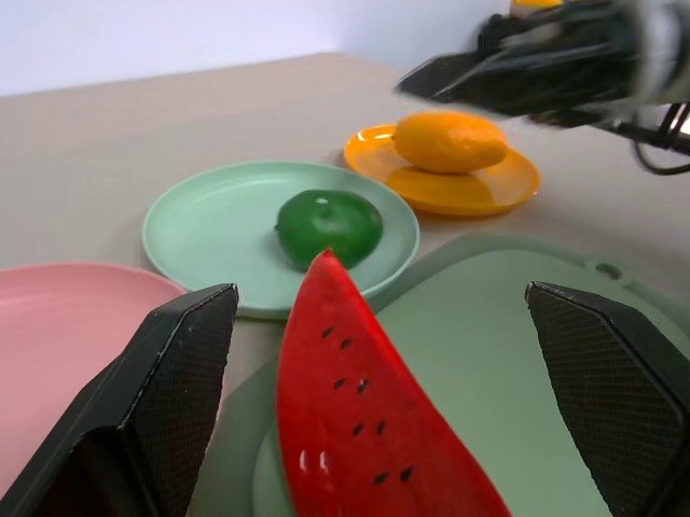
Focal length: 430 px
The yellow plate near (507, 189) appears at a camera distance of 404 mm.
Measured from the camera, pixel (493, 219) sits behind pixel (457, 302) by 98 mm.
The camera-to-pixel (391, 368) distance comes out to 122 mm.
